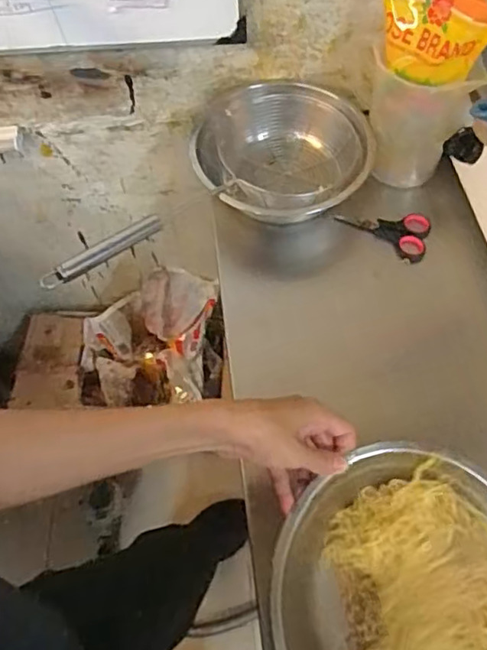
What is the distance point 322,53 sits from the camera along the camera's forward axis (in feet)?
2.286

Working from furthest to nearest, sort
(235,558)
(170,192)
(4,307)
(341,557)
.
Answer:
(235,558) > (4,307) > (170,192) > (341,557)

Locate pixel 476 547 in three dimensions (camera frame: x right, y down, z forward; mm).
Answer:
(181, 167, 490)

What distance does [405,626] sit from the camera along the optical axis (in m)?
0.471

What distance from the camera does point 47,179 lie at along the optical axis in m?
0.853

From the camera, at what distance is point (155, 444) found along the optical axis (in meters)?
0.459

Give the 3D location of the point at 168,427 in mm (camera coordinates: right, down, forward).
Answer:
(-52, 70, 458)

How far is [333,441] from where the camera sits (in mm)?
520

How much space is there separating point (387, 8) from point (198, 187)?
1.352 ft

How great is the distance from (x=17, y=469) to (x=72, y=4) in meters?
0.457

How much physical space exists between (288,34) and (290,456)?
483 mm

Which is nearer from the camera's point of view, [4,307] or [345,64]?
[345,64]

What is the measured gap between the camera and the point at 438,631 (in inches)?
18.00

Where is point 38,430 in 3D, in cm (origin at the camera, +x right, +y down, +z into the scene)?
(-13.7, 6.7, 43.9)

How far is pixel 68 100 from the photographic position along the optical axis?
0.724 metres

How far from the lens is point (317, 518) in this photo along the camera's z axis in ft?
1.817

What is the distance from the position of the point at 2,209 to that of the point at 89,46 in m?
0.348

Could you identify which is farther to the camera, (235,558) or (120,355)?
(235,558)

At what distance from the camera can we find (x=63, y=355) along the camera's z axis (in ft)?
3.739

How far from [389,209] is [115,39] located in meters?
0.395

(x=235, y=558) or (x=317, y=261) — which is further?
(x=235, y=558)

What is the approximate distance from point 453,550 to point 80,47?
61.4 cm

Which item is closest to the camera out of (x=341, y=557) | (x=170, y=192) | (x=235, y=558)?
(x=341, y=557)
